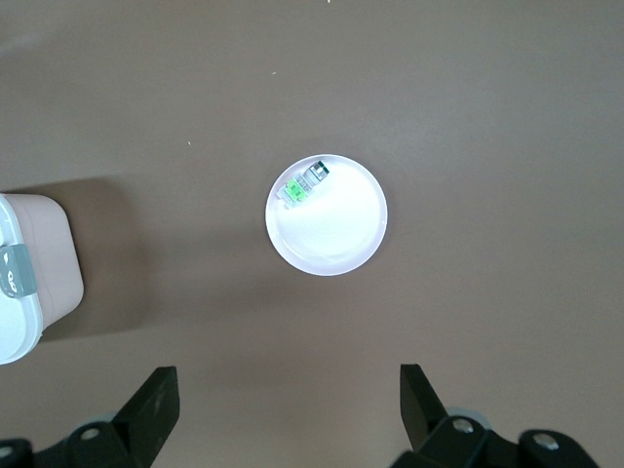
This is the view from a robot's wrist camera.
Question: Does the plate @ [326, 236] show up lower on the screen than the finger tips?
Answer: No.

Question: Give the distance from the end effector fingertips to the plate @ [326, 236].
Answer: About 429 millimeters straight-line.

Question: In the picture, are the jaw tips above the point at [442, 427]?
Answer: Yes.

